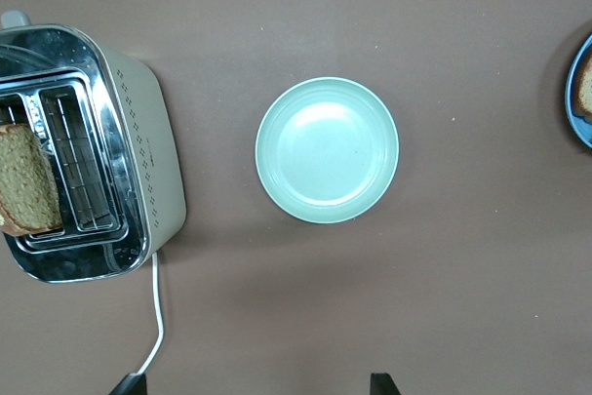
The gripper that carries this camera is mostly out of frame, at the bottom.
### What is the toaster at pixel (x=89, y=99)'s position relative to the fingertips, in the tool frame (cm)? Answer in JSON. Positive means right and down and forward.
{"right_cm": -17.4, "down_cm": -17.6, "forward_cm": 20.6}

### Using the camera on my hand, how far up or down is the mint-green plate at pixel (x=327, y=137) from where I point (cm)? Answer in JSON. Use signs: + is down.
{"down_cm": -17.2}

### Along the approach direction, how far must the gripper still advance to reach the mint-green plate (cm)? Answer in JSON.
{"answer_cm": 38.7}

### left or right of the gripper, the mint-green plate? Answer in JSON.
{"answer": "right"}

